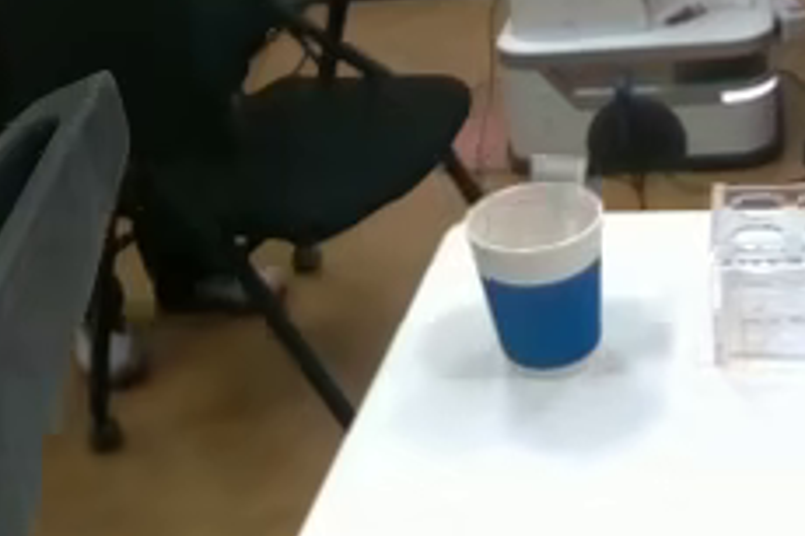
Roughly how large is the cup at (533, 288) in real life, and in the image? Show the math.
Physical size ≈ 10.7 cm
Endpoints: (533, 183), (533, 369)
Apparent size = 369 - 183 = 186 px
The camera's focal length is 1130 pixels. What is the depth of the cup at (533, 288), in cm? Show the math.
Depth = focal length * physical size / apparent size = 1130 * 10.7 / 186 = 65.0 cm
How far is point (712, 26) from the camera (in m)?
2.297
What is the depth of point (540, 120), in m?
2.401
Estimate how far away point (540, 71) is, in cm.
235.5
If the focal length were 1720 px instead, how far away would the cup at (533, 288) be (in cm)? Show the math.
Depth = focal length * physical size / apparent size = 1720 * 10.7 / 186 = 98.9 cm
